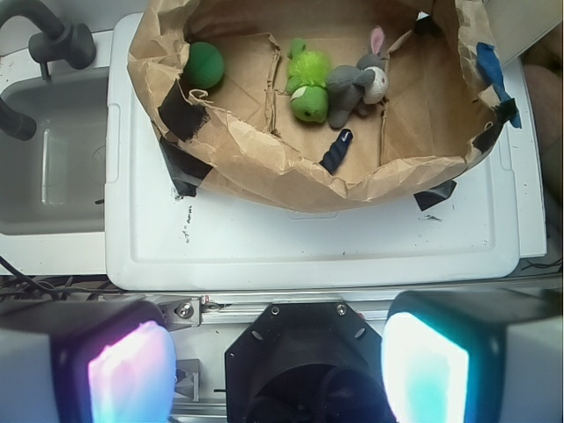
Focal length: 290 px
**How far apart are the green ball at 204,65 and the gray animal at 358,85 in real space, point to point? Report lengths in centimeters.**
Roughly 13.8 centimeters.

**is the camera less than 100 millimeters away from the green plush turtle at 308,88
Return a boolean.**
False

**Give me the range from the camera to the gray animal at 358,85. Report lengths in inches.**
Looks like 9.5 inches.

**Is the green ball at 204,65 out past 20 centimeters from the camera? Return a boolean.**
True

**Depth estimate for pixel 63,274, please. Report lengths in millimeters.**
Approximately 292 millimeters.

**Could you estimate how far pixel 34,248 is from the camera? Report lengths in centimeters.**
29.6 centimeters from the camera.

